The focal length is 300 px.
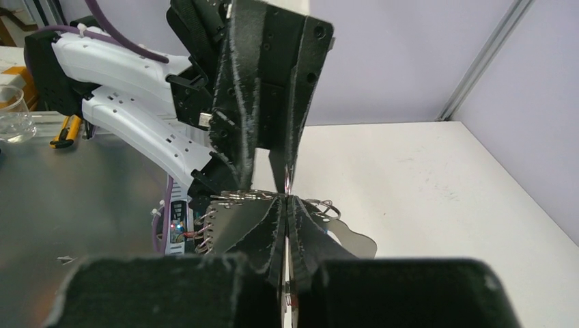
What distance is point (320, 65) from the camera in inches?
7.90

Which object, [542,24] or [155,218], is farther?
[542,24]

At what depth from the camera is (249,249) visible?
8.2 cm

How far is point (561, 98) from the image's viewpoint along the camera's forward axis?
66.3 centimetres

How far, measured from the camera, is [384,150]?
778 mm

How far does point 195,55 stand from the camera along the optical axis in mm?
292

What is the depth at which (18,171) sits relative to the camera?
1.854 feet

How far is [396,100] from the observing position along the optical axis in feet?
2.86

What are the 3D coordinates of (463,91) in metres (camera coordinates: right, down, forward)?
(0.528, -0.228, 0.888)

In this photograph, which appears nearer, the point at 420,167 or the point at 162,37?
the point at 162,37

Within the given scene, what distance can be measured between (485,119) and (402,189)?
15.61 inches

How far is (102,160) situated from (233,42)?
1.845ft

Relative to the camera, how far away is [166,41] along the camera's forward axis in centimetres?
63.0

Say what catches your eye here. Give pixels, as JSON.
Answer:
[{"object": "keyring", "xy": [235, 197]}]

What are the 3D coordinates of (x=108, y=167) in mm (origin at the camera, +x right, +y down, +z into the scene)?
(-376, 1, 607)

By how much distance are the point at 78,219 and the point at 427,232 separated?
67.4 centimetres

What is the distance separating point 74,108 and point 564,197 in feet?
3.26

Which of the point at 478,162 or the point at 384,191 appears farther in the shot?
the point at 478,162
